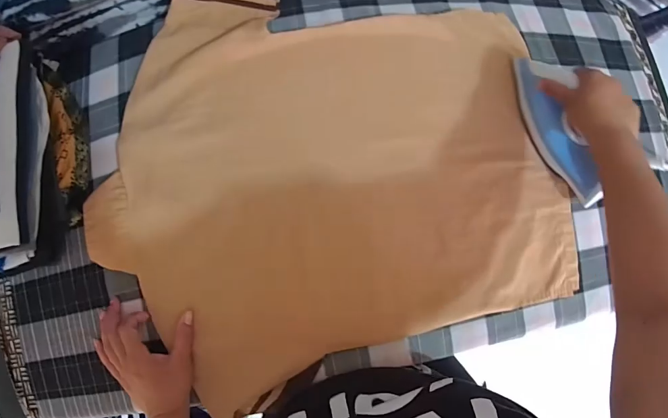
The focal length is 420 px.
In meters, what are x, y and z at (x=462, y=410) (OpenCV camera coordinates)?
(0.090, 0.136, 0.252)

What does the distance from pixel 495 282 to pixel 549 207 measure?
0.13m

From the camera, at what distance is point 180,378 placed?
412mm

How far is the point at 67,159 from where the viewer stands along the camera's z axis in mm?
450

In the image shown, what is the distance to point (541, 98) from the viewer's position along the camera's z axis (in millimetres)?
472

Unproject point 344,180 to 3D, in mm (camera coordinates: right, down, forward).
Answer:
(12, -33, 477)

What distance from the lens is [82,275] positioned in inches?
17.55

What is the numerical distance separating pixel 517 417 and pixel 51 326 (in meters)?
0.54

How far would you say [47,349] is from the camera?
431 mm

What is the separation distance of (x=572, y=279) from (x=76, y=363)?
0.66m

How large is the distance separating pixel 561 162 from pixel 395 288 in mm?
267

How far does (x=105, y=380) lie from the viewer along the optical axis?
0.43 meters

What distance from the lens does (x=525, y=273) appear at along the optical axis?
0.47m

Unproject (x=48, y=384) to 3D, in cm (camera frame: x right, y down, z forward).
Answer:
(-39.0, 21.4, 42.5)

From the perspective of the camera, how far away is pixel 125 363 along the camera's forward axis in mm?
395

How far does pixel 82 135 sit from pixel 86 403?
1.146 feet

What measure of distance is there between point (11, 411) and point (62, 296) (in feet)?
0.69

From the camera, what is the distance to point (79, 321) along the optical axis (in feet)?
1.44
